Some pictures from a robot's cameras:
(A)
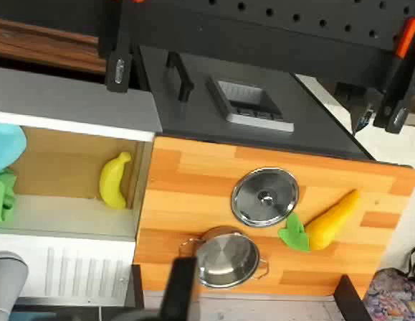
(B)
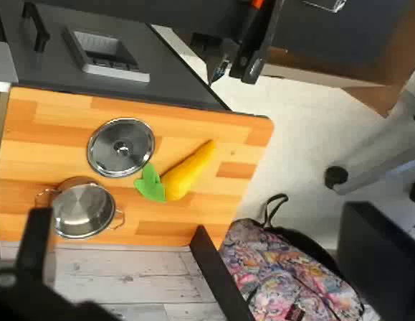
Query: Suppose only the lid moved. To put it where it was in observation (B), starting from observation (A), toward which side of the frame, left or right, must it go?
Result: Left
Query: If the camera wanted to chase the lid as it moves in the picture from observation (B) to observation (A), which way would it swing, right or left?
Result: Right
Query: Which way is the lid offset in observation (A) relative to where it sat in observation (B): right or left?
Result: Right
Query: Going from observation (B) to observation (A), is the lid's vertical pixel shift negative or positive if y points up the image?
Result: Negative
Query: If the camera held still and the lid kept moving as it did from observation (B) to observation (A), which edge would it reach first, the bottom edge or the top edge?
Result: The bottom edge
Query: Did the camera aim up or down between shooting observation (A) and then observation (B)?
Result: Down
